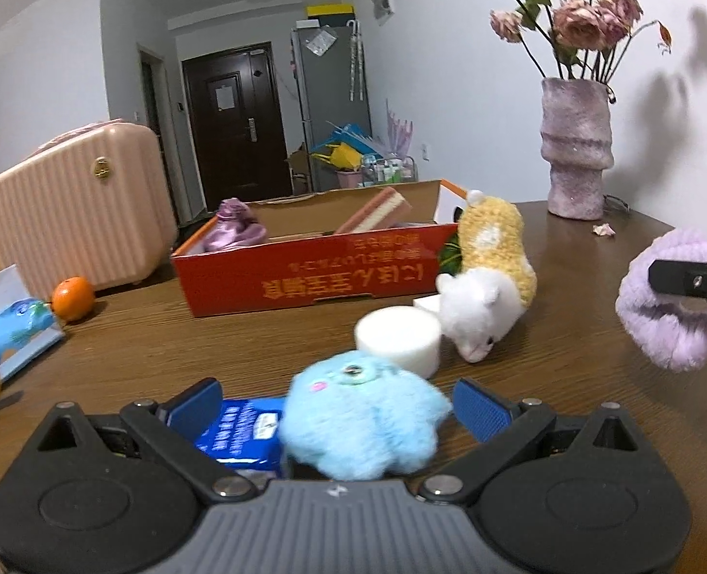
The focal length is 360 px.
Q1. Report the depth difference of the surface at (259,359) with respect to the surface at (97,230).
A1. -11.9 centimetres

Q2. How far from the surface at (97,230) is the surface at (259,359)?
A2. 32.9 centimetres

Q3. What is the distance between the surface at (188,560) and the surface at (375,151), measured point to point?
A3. 241.0 centimetres

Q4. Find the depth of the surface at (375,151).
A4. 225.8 centimetres

